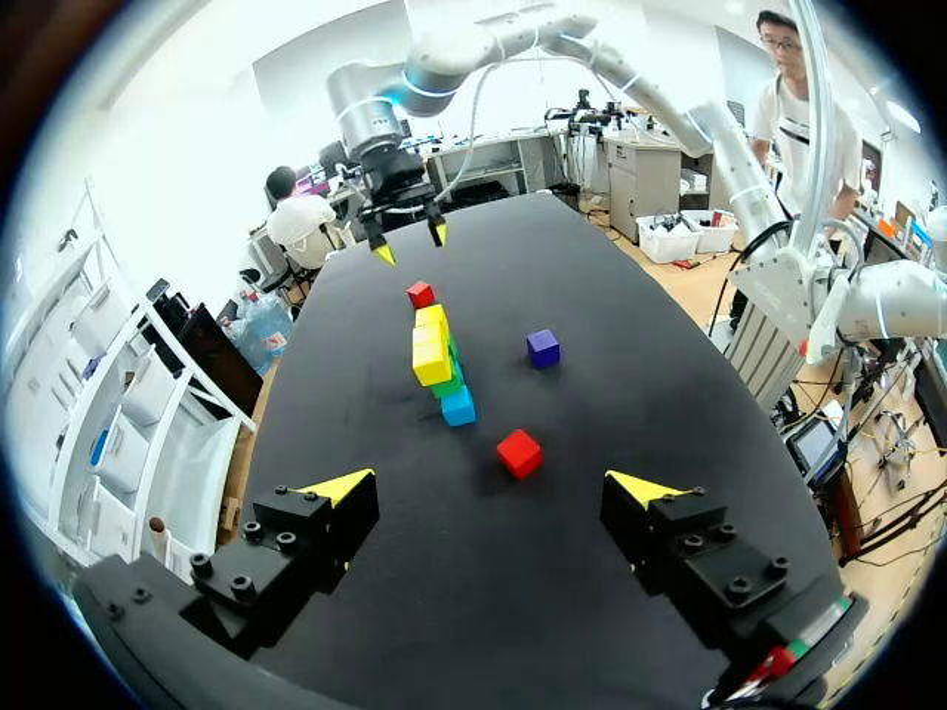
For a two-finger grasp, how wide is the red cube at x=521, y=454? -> 3.8 centimetres
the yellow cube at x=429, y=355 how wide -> 3.5 centimetres
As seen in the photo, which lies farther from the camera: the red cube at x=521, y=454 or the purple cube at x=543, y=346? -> The purple cube
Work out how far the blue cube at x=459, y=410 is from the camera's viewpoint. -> 32.2 centimetres
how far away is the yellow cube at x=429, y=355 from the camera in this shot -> 29.4 centimetres
